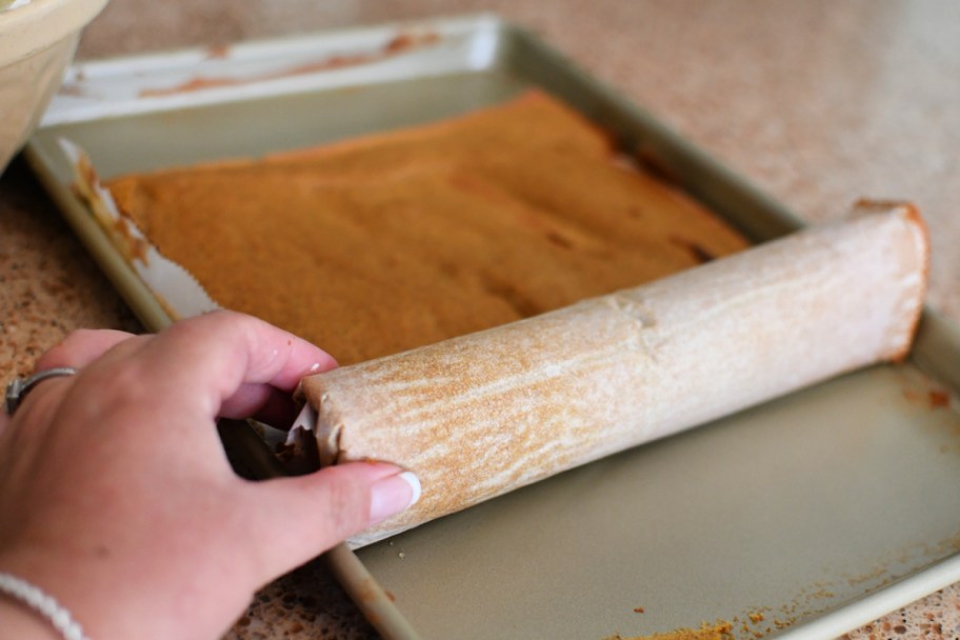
**Question:** The rolled parchment paper width? Tell me briefly.
**Answer:** About 0.057 m, judging by the image.

**Question:** Of the rolled parchment paper and the golden brown cake at [423, 230], which sits deeper in the scene? Tell me briefly.
**Answer:** Probably the golden brown cake.

**Question:** how big is the rolled parchment paper lengthwise
Tell me briefly.
**Answer:** 0.238 m end to end.

